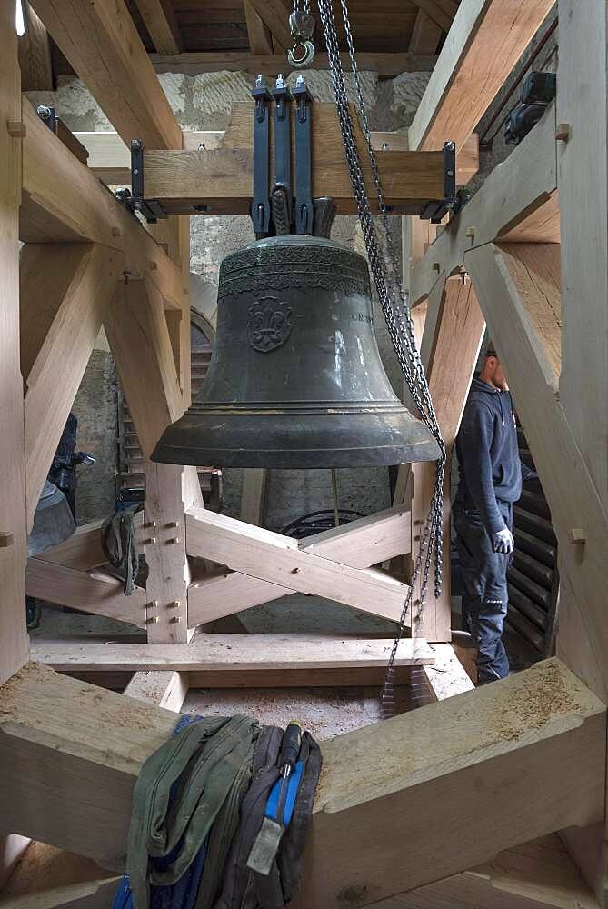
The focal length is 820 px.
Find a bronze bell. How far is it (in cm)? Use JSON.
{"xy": [296, 369], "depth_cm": 279.2}
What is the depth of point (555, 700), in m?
2.481
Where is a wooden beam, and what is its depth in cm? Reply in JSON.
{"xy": [234, 655], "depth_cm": 449.2}
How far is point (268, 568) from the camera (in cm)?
458.1
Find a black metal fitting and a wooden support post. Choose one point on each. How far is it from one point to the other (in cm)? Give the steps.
Black metal fitting: pixel (262, 161), depth ≈ 299.9 cm
Wooden support post: pixel (149, 423), depth ≈ 430.5 cm
Gap in the image plane ≈ 112.0 cm
Depth gap = 430.5 - 299.9 = 130.6 cm
Distance = √(gap in the image plane² + depth gap²) = √(112.0² + 130.6²) = 172.0 cm
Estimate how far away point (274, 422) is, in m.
2.654
